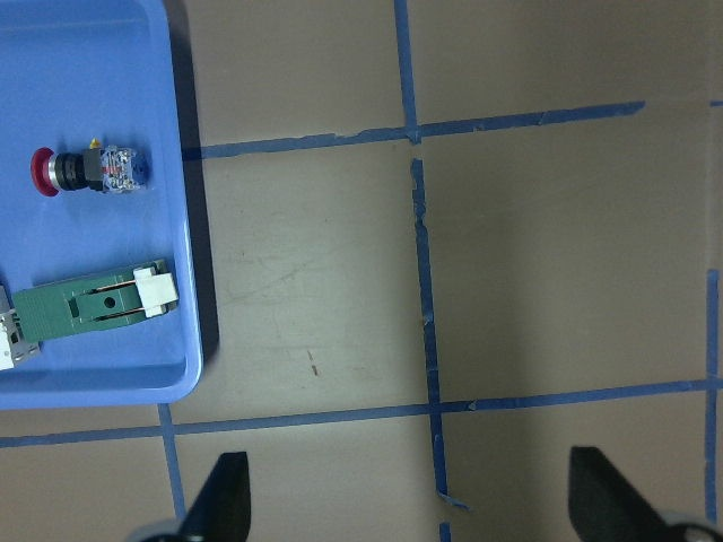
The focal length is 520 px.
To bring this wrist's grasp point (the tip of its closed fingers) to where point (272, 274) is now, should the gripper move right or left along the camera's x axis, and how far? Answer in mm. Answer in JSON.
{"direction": "left", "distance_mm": 91}

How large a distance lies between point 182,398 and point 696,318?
0.438 metres

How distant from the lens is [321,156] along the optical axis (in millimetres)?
426

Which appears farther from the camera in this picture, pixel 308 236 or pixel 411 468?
pixel 411 468

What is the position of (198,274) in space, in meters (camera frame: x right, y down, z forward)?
(-0.143, 0.004, 0.444)

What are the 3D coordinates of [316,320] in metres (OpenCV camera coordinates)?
(-0.043, 0.043, 0.449)

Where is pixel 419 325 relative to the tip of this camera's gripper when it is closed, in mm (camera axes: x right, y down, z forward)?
(34, -11, 288)

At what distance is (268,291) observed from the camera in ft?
1.462

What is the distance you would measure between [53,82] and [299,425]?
0.351m

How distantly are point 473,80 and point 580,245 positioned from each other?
16.1 centimetres

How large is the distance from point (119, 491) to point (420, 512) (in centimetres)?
27.8

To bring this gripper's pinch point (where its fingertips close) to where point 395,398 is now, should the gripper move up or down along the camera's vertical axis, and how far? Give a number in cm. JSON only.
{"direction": "down", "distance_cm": 5.4}

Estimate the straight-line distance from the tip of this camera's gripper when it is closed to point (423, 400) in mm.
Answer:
307

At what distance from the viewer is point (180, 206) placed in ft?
1.339

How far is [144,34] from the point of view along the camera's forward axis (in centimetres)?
41.2

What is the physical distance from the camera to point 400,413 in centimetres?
46.2

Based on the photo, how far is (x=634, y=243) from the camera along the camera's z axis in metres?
0.433

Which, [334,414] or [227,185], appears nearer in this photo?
[227,185]

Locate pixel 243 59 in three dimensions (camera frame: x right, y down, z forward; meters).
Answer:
(-0.098, -0.167, 0.414)

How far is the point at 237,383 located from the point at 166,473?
11.2 centimetres

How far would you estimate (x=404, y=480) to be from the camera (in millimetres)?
473

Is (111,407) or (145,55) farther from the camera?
(111,407)

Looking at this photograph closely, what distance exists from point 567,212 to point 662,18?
0.164 meters

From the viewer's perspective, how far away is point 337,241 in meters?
0.437

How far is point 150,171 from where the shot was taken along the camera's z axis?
0.430m
